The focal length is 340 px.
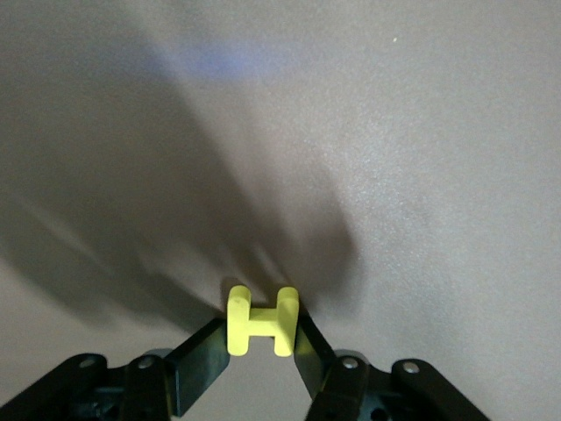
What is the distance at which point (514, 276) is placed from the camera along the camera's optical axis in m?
0.14

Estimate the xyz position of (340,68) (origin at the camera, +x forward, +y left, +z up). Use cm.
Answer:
(10.9, -1.8, 4.7)

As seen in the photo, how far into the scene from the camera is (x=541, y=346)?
16.0 centimetres

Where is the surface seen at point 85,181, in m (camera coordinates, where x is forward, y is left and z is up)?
(0.121, 0.071, 0.012)

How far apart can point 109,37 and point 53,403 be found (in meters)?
0.11

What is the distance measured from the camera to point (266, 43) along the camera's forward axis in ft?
0.35

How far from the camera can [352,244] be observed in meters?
0.13

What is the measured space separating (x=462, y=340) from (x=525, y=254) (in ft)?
0.16

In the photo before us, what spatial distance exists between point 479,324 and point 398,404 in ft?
0.26

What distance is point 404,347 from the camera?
0.517 ft

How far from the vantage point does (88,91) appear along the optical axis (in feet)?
0.36

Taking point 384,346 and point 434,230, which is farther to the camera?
point 384,346

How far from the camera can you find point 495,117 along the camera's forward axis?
11.7cm

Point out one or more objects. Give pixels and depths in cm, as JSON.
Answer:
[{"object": "brown table", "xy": [422, 159], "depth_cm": 12.2}]

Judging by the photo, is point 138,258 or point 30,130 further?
point 138,258

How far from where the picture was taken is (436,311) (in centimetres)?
15.0

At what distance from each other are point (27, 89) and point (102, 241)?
57mm

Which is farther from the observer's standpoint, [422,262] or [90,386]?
[422,262]
